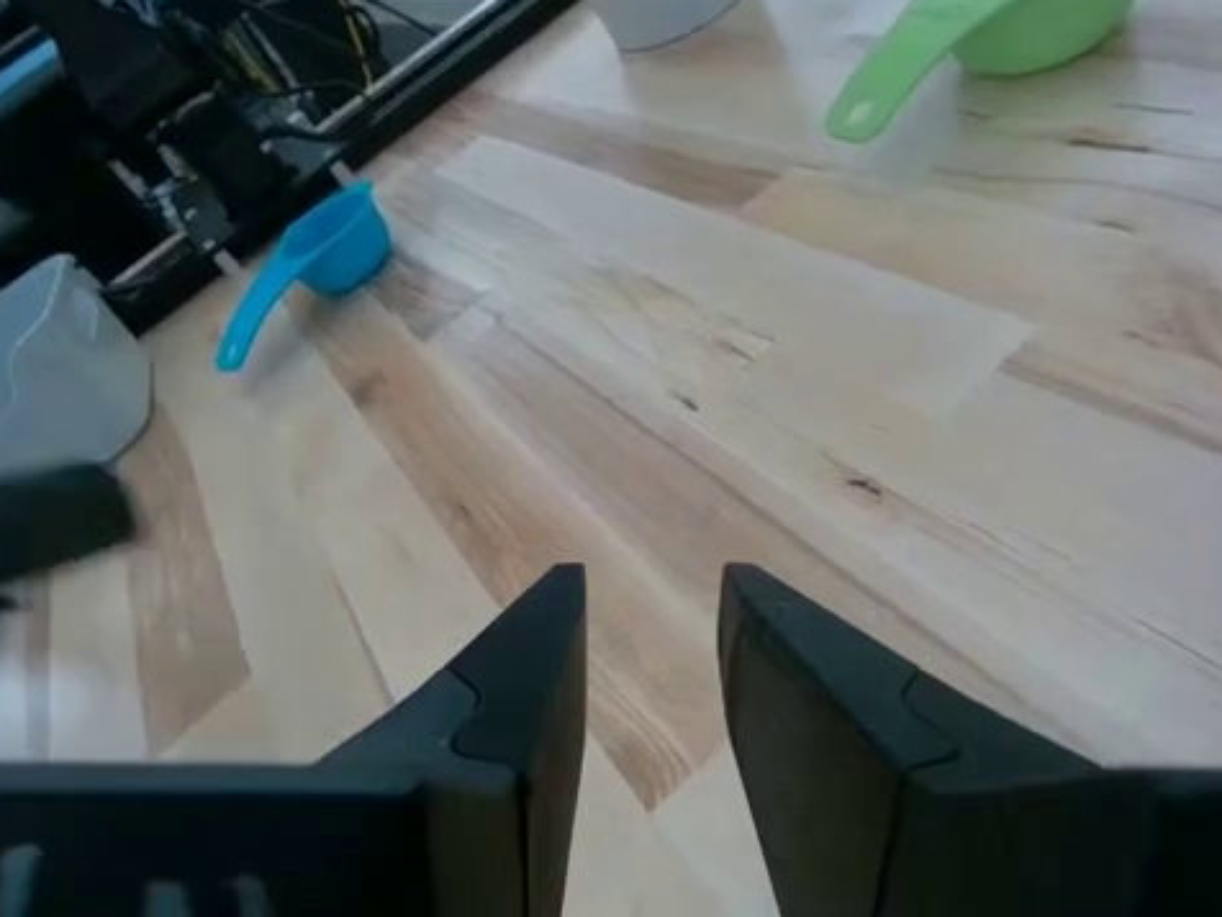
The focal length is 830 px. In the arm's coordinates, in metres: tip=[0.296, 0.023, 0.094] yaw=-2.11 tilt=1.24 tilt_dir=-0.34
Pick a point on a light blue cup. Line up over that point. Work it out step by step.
Light blue cup: pixel (329, 253)
Spot straight below the gripper: (879, 873)
Offset right in the picture ≈ -0.201 m
Offset up in the picture ≈ 0.355 m
Picture right, in the arm's axes = (cos(yaw), sin(yaw)) = (cos(-2.11), sin(-2.11)) = (-0.513, -0.858)
Picture up, in the arm's axes = (-sin(yaw), cos(yaw)) = (0.858, -0.513)
Move = offset right × picture right + offset up × picture up = -0.201 × (-0.513, -0.858) + 0.355 × (0.858, -0.513) = (0.408, -0.010) m
Goal = tip + move = (0.296, 0.023) + (0.408, -0.010) = (0.704, 0.013) m
Distance to move = √(0.408² + (-0.010)²) = 0.408 m
Lined up to begin with (within 0.02 m)? 0.408 ≥ 0.02, so no
